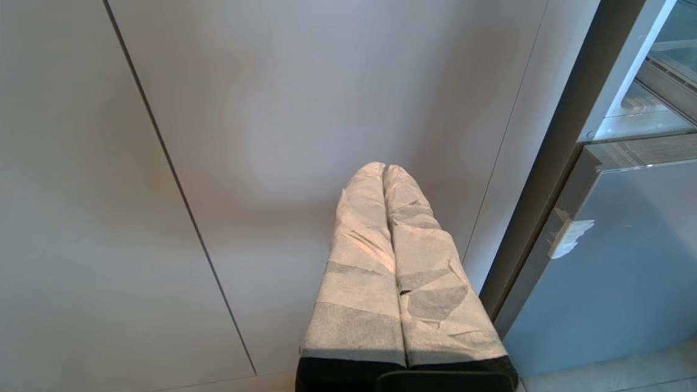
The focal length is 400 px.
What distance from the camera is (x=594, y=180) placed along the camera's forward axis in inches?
22.37

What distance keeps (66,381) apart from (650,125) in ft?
4.076

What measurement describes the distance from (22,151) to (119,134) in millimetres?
112

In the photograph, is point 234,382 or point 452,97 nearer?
point 452,97

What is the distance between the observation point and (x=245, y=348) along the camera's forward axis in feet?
3.007

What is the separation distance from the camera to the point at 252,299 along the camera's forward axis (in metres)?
0.775

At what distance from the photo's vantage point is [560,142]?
62.0cm

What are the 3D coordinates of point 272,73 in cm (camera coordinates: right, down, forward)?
(-8.6, -13.8, 45.4)

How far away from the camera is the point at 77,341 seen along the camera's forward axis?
773 mm

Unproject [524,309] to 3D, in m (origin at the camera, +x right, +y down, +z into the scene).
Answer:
(0.357, 0.231, 0.815)

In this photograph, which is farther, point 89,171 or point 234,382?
point 234,382

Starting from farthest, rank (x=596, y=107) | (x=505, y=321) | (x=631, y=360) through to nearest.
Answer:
(x=631, y=360), (x=505, y=321), (x=596, y=107)

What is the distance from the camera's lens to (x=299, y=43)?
1.429 ft

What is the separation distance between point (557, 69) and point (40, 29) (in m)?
0.584

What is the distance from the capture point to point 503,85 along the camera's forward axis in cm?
52.6

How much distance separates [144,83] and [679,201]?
2.584 feet

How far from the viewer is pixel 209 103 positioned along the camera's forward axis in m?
0.465

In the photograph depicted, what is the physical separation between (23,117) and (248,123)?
240mm

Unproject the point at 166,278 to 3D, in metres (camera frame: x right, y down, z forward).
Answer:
(-0.310, 0.139, 0.679)

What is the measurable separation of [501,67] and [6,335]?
0.935 meters

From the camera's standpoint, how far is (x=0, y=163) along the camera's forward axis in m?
0.470

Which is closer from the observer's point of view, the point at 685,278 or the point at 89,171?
the point at 89,171

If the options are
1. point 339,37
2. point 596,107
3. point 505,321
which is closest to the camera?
point 339,37
